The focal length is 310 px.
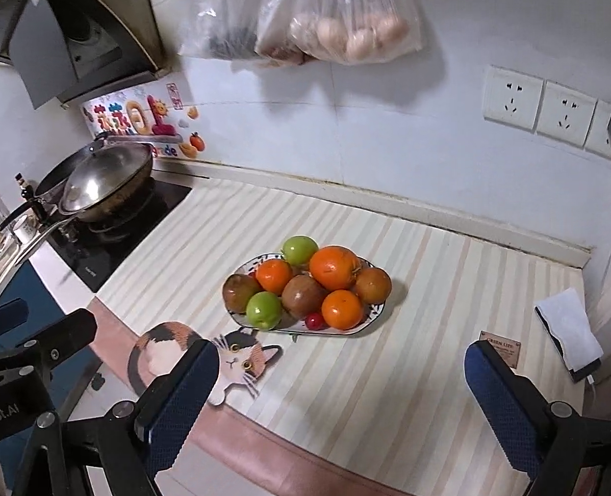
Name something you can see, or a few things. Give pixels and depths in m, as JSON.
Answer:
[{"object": "lidded wok", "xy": [106, 179], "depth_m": 0.667}, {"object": "patterned plate", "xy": [374, 311], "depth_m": 0.473}, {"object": "small red fruit", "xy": [313, 321], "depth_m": 0.462}]

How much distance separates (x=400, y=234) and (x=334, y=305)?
23.8cm

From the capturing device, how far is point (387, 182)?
60.8cm

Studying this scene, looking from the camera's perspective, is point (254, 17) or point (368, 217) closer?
point (254, 17)

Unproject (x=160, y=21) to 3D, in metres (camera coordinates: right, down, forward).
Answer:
(-0.365, -0.536, 0.549)

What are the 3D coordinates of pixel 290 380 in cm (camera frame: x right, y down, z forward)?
(-2.5, 19.6, 44.0)

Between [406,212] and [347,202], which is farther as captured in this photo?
[347,202]

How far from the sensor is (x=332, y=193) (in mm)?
691

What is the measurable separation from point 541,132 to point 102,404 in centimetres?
191.5

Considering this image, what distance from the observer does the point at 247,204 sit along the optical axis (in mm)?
755

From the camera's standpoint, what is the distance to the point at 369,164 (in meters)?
0.600

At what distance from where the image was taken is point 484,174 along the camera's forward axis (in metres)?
0.476

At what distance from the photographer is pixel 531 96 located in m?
0.329

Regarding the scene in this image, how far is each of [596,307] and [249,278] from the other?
0.644 meters

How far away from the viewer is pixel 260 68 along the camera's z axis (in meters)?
0.551

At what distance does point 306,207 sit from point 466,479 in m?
0.612

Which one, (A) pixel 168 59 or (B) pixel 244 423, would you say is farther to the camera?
(A) pixel 168 59

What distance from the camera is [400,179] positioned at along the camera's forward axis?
58.6 centimetres
